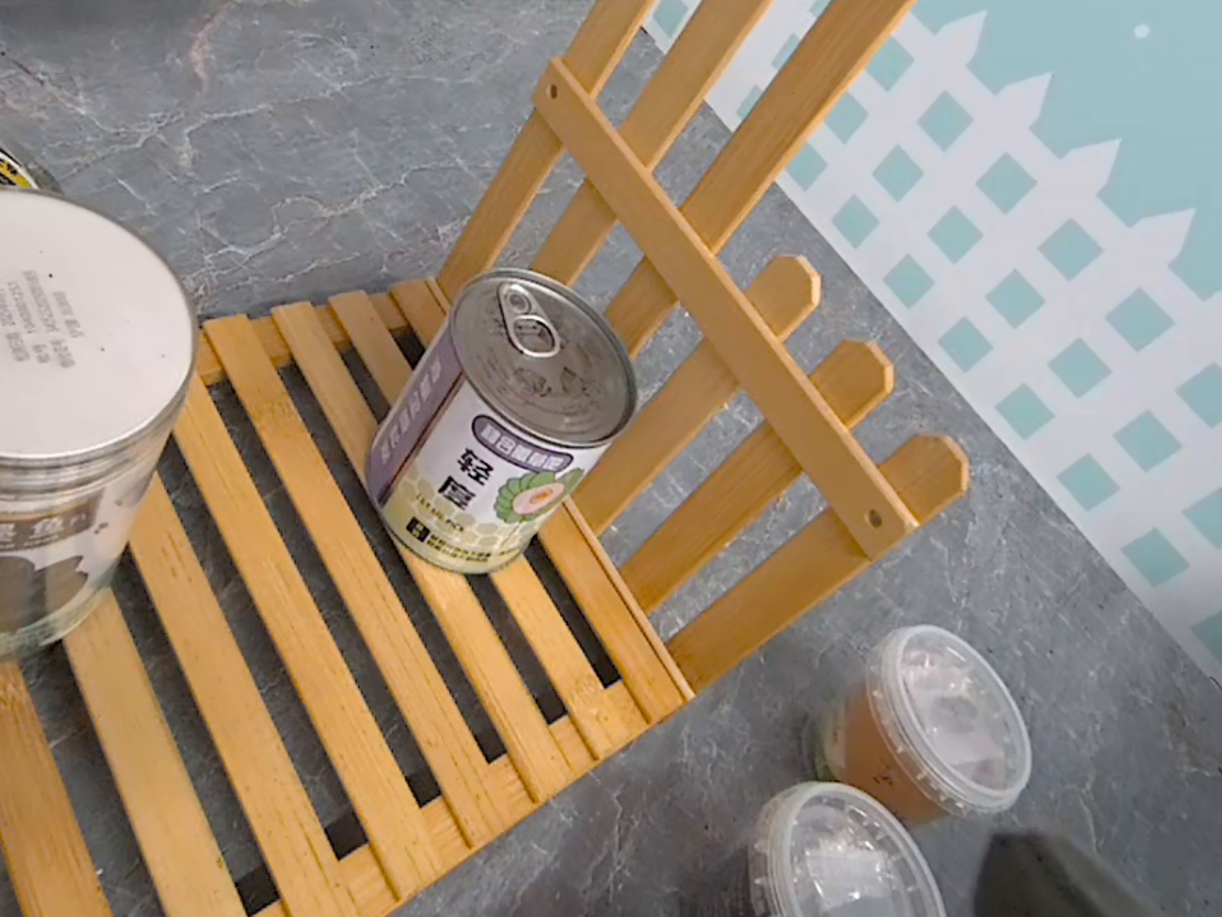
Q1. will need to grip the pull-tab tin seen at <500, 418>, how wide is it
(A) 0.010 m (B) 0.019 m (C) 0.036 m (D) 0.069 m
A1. (D)

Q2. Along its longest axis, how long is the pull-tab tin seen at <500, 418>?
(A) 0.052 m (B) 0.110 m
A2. (B)

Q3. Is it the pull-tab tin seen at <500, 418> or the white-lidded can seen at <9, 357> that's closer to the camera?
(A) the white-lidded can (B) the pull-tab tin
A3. (A)

